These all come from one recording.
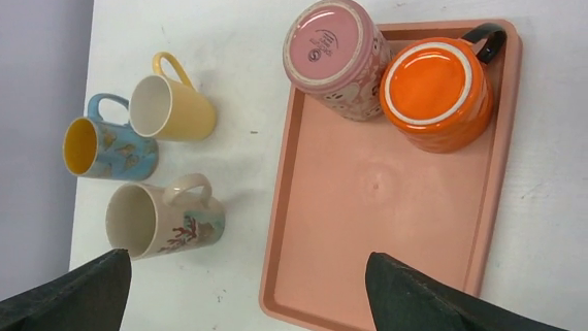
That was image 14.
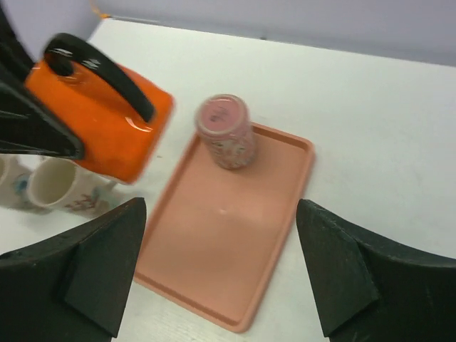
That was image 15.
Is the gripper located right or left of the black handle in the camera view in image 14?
left
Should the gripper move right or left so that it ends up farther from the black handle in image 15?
right
